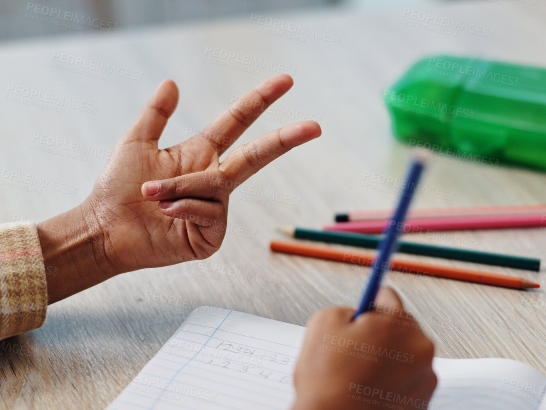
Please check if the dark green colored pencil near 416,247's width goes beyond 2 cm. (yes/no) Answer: no
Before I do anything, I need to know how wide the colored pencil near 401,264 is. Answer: Best guess: 0.7 cm.
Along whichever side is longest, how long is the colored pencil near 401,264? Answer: Best guess, 16.7 cm.
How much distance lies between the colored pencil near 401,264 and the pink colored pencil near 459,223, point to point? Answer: 6.6 cm
